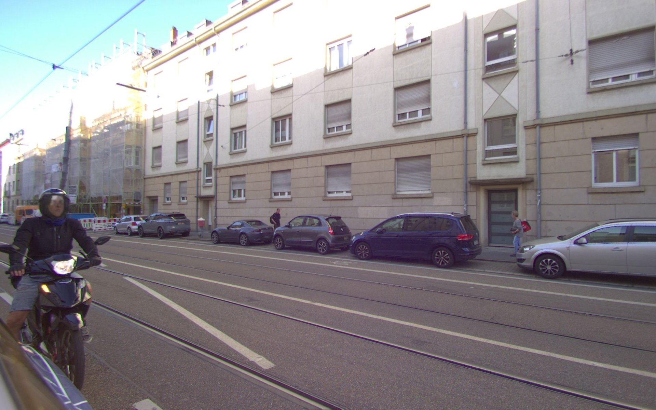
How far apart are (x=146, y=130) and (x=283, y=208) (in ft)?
63.0

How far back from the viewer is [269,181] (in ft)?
68.5

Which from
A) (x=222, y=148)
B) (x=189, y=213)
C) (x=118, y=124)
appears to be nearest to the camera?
(x=222, y=148)

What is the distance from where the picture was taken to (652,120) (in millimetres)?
10368

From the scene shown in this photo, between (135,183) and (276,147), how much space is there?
19.2 m

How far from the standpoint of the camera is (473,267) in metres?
10.4

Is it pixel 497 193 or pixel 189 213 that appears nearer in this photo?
pixel 497 193

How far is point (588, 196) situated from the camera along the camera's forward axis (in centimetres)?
1130

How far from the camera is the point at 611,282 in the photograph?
26.3 feet

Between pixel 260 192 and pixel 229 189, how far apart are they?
3.29 m

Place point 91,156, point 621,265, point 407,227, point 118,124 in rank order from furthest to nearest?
point 91,156 → point 118,124 → point 407,227 → point 621,265

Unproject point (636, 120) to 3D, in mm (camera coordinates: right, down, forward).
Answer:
(9749, -2516, 10609)

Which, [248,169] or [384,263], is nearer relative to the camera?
[384,263]

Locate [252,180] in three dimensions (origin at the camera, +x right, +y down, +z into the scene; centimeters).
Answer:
(-453, -142, 2188)

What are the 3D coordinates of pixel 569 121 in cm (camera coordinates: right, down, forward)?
(837, -273, 1160)

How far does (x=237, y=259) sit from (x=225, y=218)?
1290 cm

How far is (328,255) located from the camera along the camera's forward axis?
13.3 metres

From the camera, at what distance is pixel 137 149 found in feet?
102

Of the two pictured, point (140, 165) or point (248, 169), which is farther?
point (140, 165)

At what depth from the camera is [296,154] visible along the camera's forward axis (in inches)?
763

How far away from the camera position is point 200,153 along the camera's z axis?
25679 millimetres

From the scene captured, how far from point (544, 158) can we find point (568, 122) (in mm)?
1340

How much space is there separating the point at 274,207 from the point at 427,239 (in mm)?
11695
